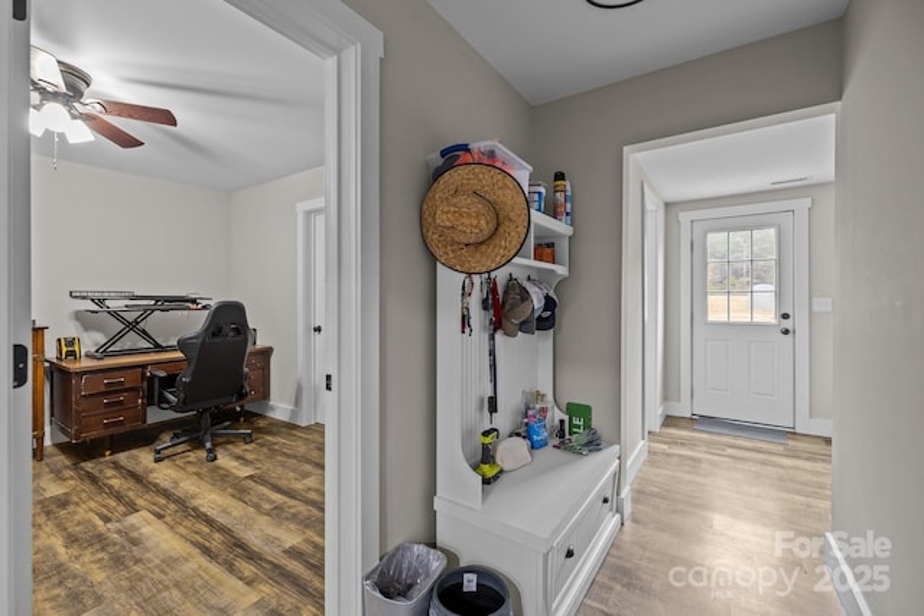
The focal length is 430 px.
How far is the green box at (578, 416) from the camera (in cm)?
235.5
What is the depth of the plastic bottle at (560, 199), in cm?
227.9
